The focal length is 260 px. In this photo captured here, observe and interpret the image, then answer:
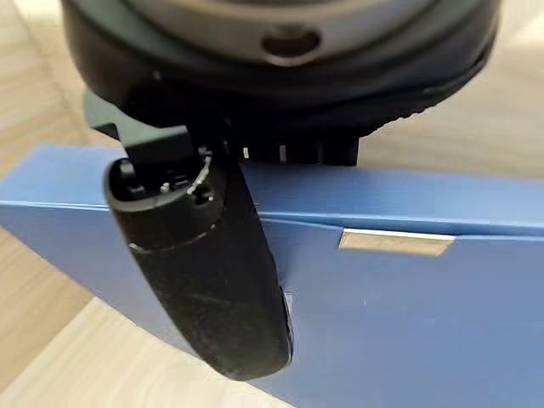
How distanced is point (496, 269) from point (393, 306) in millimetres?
33

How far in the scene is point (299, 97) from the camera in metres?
0.053

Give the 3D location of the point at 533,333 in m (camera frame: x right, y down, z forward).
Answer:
(0.103, 0.048, 0.100)

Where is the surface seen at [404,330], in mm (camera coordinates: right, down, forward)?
(52, 47, 102)

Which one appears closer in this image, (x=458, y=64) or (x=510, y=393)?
(x=458, y=64)

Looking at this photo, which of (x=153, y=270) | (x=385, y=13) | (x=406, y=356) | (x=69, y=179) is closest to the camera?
(x=385, y=13)

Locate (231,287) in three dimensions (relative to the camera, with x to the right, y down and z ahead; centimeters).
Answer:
(-1.0, 1.9, 6.5)

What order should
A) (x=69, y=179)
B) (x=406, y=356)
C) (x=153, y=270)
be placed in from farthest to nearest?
(x=406, y=356)
(x=69, y=179)
(x=153, y=270)

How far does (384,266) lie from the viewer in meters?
0.079

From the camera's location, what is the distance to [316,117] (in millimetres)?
60

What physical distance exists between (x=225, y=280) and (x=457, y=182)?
82mm

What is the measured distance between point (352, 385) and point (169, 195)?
0.150m

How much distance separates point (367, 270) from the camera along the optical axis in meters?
0.080

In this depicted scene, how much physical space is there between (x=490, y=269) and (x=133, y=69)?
0.107m

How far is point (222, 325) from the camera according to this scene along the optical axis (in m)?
0.073

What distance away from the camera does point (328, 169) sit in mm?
85

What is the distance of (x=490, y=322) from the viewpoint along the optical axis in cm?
9.6

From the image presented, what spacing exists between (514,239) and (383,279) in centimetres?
3.7

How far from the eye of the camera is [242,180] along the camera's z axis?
0.206ft

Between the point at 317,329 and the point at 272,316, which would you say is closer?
the point at 272,316

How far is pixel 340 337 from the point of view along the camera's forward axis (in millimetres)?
108

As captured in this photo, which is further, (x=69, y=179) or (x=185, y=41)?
(x=69, y=179)

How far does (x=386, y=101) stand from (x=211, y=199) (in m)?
0.044
